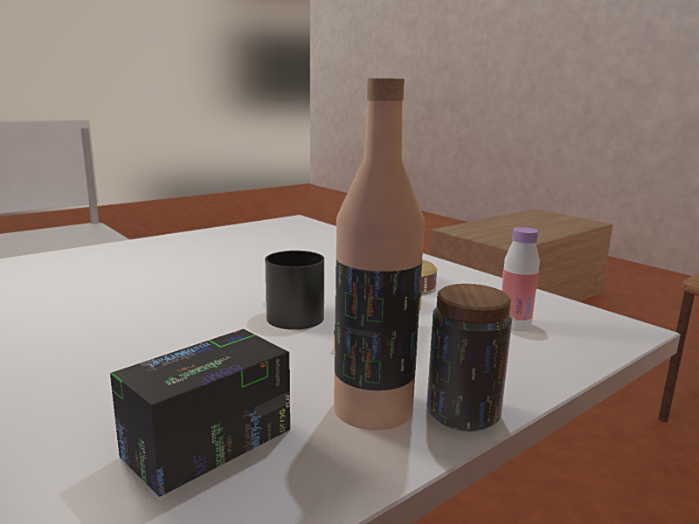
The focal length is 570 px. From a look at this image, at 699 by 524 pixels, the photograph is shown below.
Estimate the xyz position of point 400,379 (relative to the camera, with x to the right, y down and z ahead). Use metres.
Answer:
(0.045, 0.104, 0.504)

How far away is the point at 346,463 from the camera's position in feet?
1.530

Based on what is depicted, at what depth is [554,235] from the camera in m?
2.577

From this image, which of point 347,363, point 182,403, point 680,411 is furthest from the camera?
point 680,411

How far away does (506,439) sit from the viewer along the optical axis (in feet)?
1.663

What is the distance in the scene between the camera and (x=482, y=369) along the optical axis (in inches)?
19.27

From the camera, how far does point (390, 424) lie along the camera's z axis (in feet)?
1.684

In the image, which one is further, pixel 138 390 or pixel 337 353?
pixel 337 353

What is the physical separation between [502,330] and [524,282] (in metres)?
0.243

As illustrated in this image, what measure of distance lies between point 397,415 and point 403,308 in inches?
4.06

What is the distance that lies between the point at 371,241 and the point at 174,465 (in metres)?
0.227

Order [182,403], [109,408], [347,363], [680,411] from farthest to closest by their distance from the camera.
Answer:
[680,411]
[109,408]
[347,363]
[182,403]

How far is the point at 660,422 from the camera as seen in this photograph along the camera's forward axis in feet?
5.888

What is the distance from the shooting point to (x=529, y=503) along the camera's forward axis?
142.9 cm

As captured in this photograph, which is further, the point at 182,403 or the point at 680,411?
the point at 680,411

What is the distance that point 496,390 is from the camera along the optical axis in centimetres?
50.3

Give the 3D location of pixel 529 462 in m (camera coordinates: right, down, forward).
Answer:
(0.499, 0.557, 1.586)

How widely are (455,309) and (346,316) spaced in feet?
0.306

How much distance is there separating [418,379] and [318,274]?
0.628 ft

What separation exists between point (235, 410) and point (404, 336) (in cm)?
15.3

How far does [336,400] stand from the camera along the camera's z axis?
0.529 m

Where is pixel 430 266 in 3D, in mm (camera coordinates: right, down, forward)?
(123, 7, 868)

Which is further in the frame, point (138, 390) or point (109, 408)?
point (109, 408)
